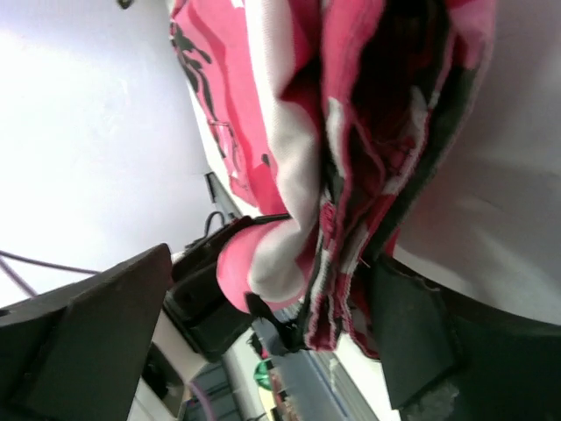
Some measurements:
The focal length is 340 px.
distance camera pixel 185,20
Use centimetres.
Estimated at 26.9cm.
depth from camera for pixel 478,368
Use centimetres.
Pixel 478,368 sits about 6.2cm away.
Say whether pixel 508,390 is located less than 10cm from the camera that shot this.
yes
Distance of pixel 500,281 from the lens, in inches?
It's about 5.7in away.
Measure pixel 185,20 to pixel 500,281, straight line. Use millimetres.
They're about 278mm apart.
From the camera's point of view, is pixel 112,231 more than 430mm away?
yes
